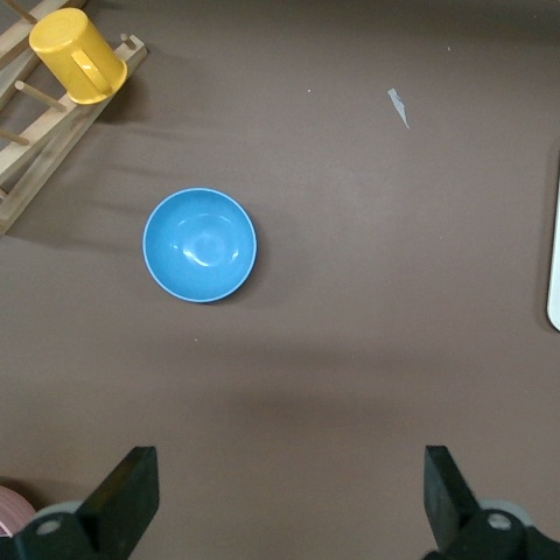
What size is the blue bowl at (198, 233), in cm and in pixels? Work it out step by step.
Physical span ≈ 13.5 cm
Edge pixels: (142, 245), (256, 245)
Apparent span = 256 - 142 = 114 px
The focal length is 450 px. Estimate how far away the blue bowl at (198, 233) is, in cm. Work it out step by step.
Depth = focal length × physical span / apparent span = 450 × 13.5 / 114 = 53.3 cm
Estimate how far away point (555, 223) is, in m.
0.582
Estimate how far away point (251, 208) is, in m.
0.582
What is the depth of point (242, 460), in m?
0.602
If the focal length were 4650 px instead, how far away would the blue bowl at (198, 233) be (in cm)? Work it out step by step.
Depth = focal length × physical span / apparent span = 4650 × 13.5 / 114 = 550.7 cm
